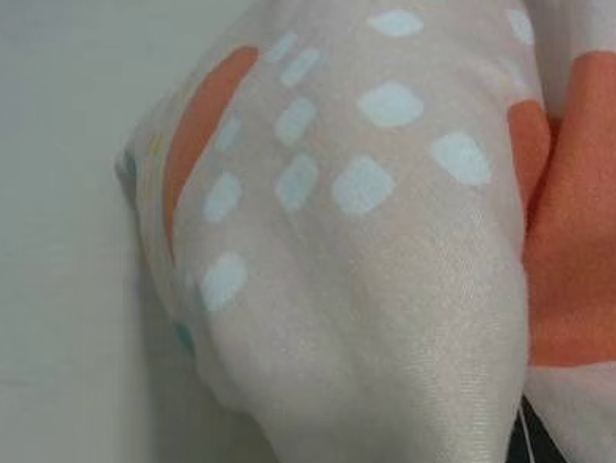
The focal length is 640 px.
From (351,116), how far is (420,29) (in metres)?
0.03

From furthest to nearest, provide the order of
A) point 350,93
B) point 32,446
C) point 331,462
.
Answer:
point 32,446 > point 350,93 > point 331,462

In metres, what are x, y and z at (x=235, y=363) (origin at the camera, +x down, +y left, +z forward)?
(0.015, 0.008, 0.073)

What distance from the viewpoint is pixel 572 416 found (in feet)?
0.28

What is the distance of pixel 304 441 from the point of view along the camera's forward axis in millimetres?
65

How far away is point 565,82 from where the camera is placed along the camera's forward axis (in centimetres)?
10.8

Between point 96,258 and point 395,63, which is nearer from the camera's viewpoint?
point 395,63

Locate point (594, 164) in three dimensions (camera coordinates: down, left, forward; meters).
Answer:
(-0.011, -0.045, 0.097)

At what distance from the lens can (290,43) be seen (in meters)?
0.11

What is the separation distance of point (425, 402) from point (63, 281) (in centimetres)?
41.9

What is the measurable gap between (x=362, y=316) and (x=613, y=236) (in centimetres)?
5.0

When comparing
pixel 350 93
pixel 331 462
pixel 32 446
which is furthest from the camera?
pixel 32 446

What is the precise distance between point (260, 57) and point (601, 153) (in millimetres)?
62

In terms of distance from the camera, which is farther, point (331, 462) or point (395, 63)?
point (395, 63)

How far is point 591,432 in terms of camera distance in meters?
0.08

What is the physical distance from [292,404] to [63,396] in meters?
0.35

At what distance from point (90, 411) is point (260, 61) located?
311mm

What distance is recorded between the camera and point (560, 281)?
0.310 ft

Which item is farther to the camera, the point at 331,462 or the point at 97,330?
the point at 97,330

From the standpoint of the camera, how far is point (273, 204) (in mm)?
85

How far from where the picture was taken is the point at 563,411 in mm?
86

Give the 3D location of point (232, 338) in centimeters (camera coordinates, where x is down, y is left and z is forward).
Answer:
(1.2, 0.9, 7.4)

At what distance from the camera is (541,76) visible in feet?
0.37
